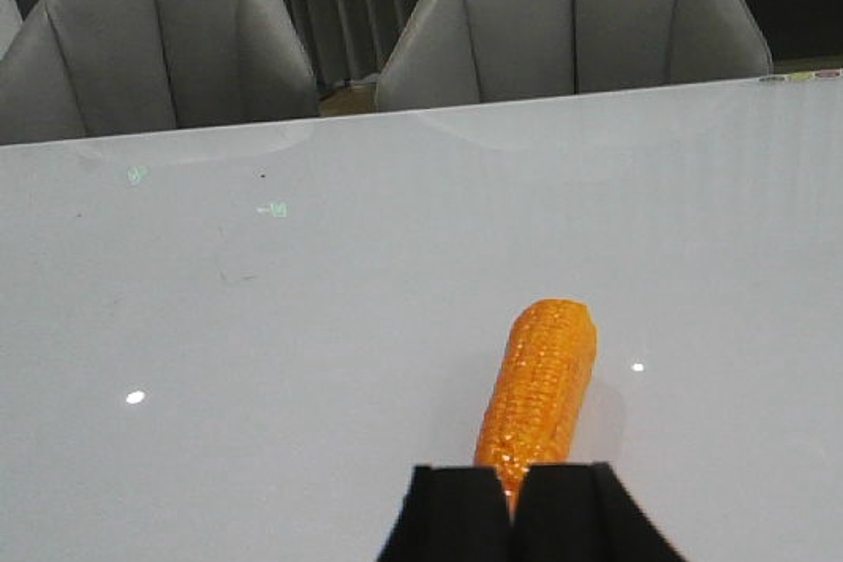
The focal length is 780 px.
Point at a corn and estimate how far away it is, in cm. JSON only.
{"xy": [543, 379], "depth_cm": 35.3}
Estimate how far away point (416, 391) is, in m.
0.426
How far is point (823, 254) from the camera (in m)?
0.510
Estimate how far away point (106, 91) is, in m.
1.179
